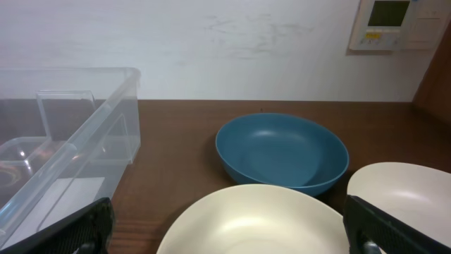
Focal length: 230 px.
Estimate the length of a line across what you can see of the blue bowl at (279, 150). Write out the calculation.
Physical size ≈ 19.3 cm
Edges: (215, 141), (348, 163)
Apparent size = √((348 - 215)² + (163 - 141)²) = 135 px
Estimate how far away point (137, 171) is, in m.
0.369
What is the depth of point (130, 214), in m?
0.296
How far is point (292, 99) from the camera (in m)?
0.628
